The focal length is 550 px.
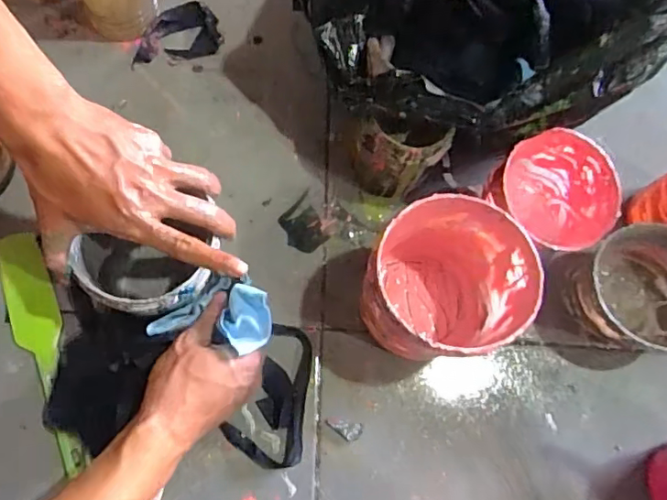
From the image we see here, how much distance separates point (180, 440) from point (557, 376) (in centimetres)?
36.2

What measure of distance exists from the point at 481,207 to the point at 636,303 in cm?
20.6

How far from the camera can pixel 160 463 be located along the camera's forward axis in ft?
1.22

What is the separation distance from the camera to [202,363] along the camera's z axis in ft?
1.36

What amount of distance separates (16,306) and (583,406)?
0.55 meters

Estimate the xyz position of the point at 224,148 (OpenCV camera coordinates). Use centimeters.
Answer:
(-12.1, -11.0, 59.2)

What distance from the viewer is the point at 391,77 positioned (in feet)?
1.68

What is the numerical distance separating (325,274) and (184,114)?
0.795ft

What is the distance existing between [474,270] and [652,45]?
21.1 cm

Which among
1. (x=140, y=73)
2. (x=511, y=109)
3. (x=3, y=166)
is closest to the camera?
(x=511, y=109)

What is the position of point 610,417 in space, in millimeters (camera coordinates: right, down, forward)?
(249, 154, 549)

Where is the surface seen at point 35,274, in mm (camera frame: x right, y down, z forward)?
(-295, 24, 505)

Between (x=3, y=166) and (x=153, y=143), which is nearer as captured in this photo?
(x=153, y=143)

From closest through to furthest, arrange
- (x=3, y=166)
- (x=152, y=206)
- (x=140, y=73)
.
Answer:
(x=152, y=206) < (x=3, y=166) < (x=140, y=73)

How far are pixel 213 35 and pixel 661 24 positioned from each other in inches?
16.23

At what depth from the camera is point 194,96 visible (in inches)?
23.86

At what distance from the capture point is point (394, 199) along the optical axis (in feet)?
1.83

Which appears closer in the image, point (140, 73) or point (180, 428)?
point (180, 428)

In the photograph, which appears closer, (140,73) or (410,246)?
(410,246)

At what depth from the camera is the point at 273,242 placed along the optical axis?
21.96 inches

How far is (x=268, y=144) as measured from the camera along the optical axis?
595 mm

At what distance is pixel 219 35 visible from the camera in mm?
614

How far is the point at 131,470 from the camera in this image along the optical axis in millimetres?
357
